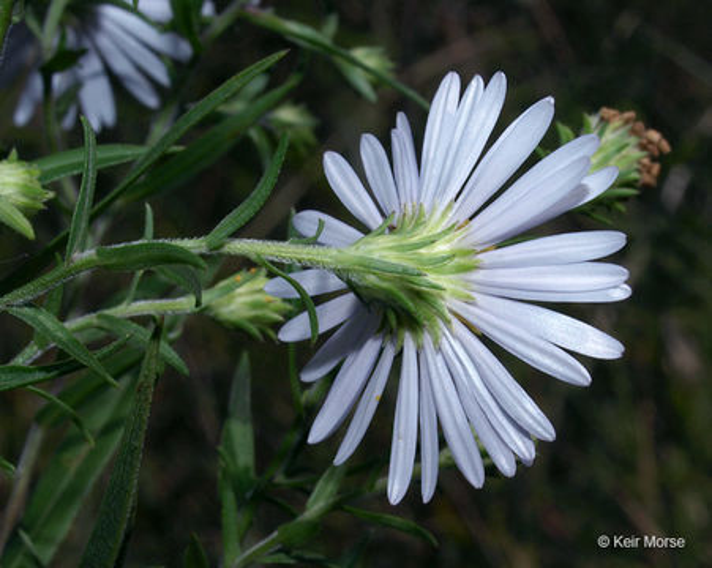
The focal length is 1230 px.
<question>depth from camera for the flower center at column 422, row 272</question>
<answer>8.3 centimeters</answer>
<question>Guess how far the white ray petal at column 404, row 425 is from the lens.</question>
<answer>8.4 centimeters</answer>
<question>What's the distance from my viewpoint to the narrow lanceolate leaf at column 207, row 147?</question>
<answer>10.5 centimeters</answer>
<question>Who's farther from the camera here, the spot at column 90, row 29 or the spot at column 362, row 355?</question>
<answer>the spot at column 90, row 29</answer>
